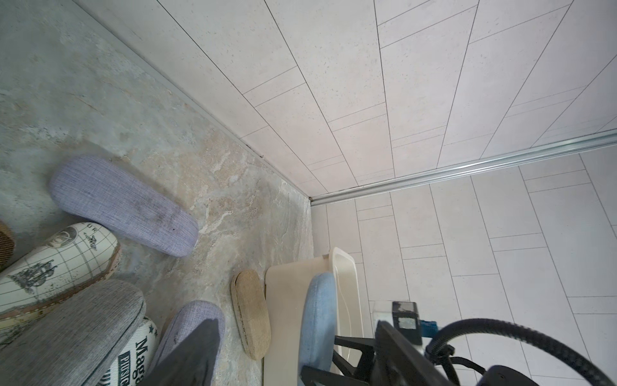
How far ahead of your fingertips is the tan case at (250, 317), counting only the way the gripper faces? Roughly is fine.
About 19 centimeters.
Do I correct left or right to get aligned with the tan case?
Hmm, left.
